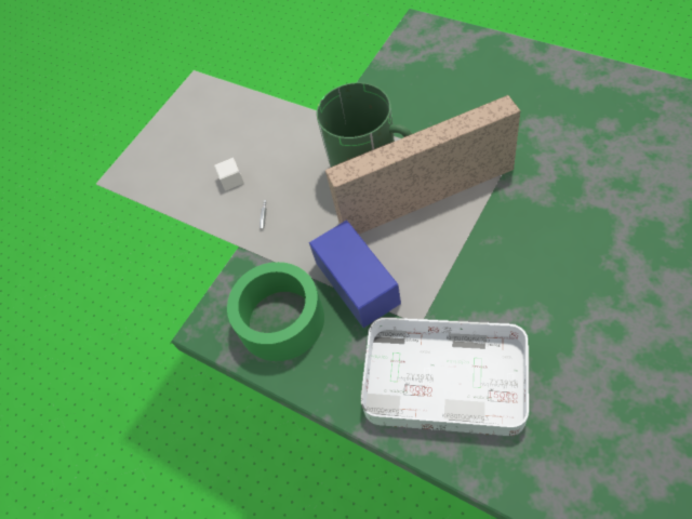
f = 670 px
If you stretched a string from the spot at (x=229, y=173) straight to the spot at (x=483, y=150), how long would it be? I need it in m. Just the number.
0.323
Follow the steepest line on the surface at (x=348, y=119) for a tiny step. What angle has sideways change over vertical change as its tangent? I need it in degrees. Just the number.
1
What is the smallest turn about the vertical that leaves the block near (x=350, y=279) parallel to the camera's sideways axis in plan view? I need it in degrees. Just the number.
58
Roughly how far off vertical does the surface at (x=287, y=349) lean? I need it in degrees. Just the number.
0
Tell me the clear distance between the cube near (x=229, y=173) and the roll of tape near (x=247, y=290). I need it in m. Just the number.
0.162
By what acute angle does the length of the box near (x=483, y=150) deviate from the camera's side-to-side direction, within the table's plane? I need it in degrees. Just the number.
22
